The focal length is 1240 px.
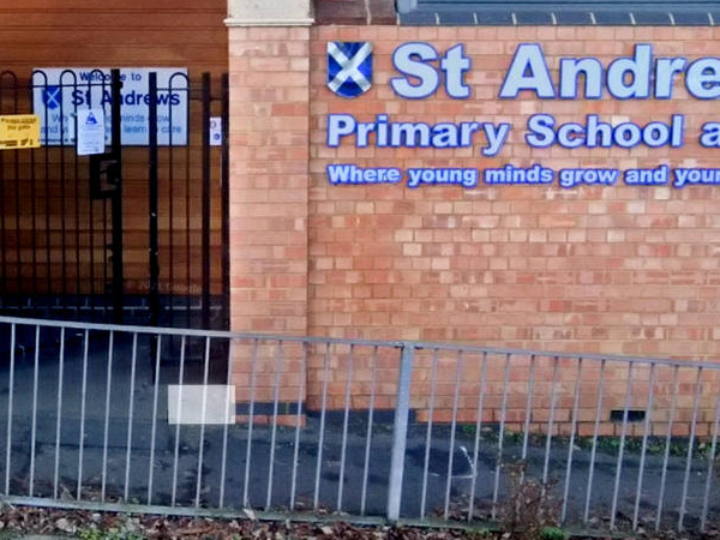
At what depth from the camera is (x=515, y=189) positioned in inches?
288

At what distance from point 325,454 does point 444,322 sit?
1.09m

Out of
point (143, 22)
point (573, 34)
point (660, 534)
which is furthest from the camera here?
point (143, 22)

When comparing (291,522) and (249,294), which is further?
(249,294)

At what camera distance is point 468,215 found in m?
7.36

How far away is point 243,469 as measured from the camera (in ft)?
22.3

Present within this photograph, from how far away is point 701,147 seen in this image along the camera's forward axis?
7208mm

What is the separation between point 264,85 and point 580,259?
2.14 meters

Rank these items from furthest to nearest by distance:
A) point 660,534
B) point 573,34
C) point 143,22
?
point 143,22 → point 573,34 → point 660,534

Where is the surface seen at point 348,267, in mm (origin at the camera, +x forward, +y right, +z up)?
(7437, -68, 18)

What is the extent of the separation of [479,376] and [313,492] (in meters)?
1.53

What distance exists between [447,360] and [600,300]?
1.00 m

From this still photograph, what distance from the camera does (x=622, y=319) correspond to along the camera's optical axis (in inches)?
293

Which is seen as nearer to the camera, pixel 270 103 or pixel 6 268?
pixel 270 103

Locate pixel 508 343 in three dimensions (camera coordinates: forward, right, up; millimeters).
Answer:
(7509, 904, -451)

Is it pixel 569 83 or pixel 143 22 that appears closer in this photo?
pixel 569 83

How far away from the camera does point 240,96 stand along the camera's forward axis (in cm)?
713

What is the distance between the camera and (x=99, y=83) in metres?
9.10

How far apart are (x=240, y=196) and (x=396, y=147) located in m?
0.96

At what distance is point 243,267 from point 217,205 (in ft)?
8.94

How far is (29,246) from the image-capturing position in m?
10.1

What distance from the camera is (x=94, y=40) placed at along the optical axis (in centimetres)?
995

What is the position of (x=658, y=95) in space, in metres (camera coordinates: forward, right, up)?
(7.15, 1.74, 1.02)
